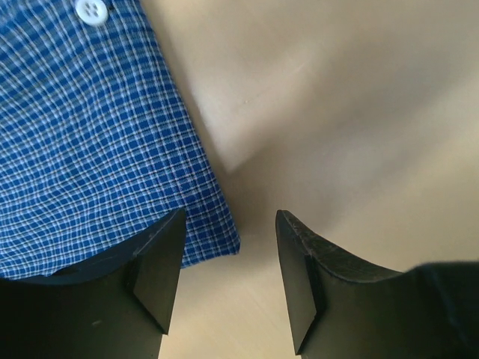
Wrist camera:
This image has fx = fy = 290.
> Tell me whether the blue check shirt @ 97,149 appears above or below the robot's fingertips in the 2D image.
The blue check shirt @ 97,149 appears above the robot's fingertips in the 2D image.
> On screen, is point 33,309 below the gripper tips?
Yes.
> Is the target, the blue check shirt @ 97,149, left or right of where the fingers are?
Left, judging by the image.
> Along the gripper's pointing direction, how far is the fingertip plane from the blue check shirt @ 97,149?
Still 35 mm.
